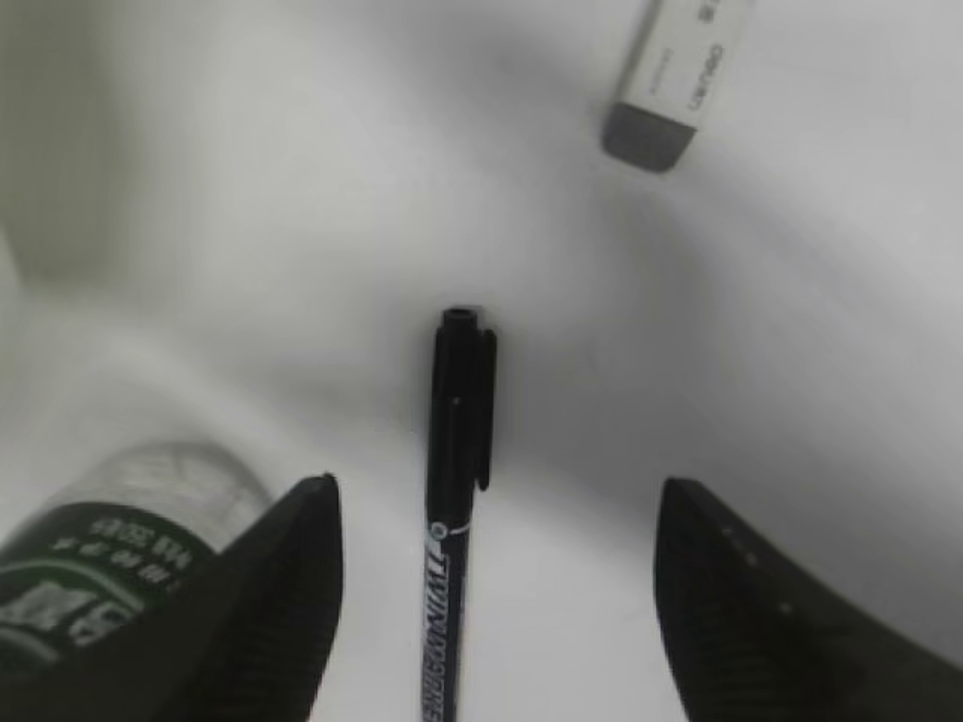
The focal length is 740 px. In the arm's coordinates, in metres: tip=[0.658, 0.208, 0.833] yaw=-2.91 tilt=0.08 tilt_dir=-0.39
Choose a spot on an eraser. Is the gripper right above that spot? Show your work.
Eraser: at (680, 60)
Going straight down, the gripper lands at: (510, 387)
Gap right in the picture ~ 0.033 m
Gap up in the picture ~ 0.073 m
Picture right, in the arm's axes = (cos(yaw), sin(yaw)) = (cos(-2.91), sin(-2.91)) = (-0.973, -0.230)
Picture up, in the arm's axes = (-sin(yaw), cos(yaw)) = (0.230, -0.973)
Move = gap right * picture right + gap up * picture up = 0.033 * (-0.973, -0.230) + 0.073 * (0.230, -0.973) = (-0.015, -0.079) m
Goal = tip + move = (0.658, 0.208) + (-0.015, -0.079) = (0.643, 0.129) m
Length of the move = sqrt((-0.015)**2 + (-0.079)**2) = 0.080 m
Lined up (within 0.02 m)? 0.080 >= 0.02, so no
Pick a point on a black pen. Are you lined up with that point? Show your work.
Black pen: at (462, 376)
Going straight down, the gripper lands at: (510, 387)
Gap right in the picture ~ -0.010 m
Gap up in the picture ~ 0.006 m
Picture right, in the arm's axes = (cos(yaw), sin(yaw)) = (cos(-2.91), sin(-2.91)) = (-0.973, -0.230)
Picture up, in the arm's axes = (-sin(yaw), cos(yaw)) = (0.230, -0.973)
Move = gap right * picture right + gap up * picture up = -0.010 * (-0.973, -0.230) + 0.006 * (0.230, -0.973) = (0.011, -0.004) m
Goal = tip + move = (0.658, 0.208) + (0.011, -0.004) = (0.669, 0.204) m
Length of the move = sqrt(0.011**2 + (-0.004)**2) = 0.012 m
Lined up (within 0.02 m)? 0.012 < 0.02, so yes
